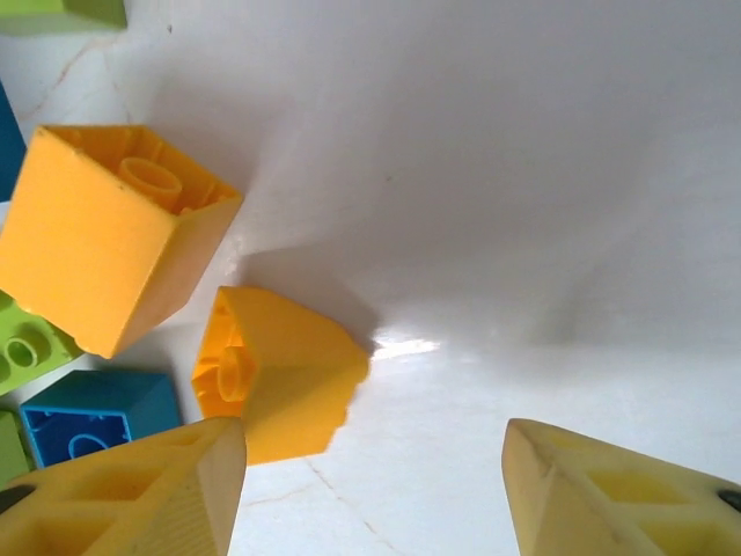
If the image centre were the origin and the x-axis pointed right, would the blue brick at column 93, row 422's x value be positive or negative?
negative

To help someone find the larger orange brick at column 110, row 233, should I tell them to look left of the small orange brick at column 278, row 381 in the image?
yes

Reading the photo right to left like a line of Arabic text, do you come to the larger orange brick at column 110, row 233 before or after the photo's centre?
after

Horizontally in the camera view, the space between the blue brick at column 93, row 422 and the small orange brick at column 278, row 381 lies on which side of the small orange brick at column 278, row 381, left or right?
left

Scanning the photo from top to bottom, do you reach the blue brick at column 93, row 422 before the larger orange brick at column 110, row 233?
no

